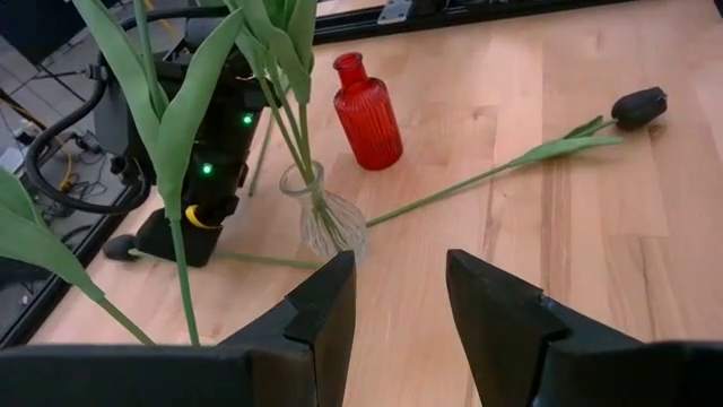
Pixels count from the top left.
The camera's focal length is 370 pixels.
The straight-line distance between the gripper tips and the red vase is 28.7 cm.
With respect to the gripper tips, the lateral displacement of the black tulip is 24.8 cm to the right.
As far as I can tell, the black tulip is 34.1 cm from the camera.
